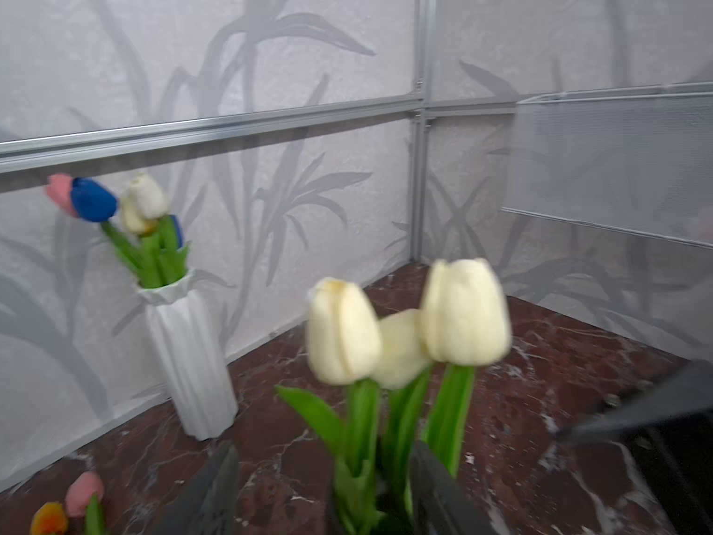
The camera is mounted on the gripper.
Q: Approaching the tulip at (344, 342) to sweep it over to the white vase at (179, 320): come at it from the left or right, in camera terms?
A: right
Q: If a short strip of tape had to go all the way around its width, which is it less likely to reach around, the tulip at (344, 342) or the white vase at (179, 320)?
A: the white vase
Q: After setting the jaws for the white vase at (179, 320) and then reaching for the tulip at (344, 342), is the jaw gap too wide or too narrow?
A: too wide
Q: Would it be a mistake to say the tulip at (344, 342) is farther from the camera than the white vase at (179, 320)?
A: yes
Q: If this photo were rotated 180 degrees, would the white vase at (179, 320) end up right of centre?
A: yes
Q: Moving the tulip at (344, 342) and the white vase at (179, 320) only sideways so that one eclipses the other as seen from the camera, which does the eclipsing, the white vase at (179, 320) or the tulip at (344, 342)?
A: the tulip
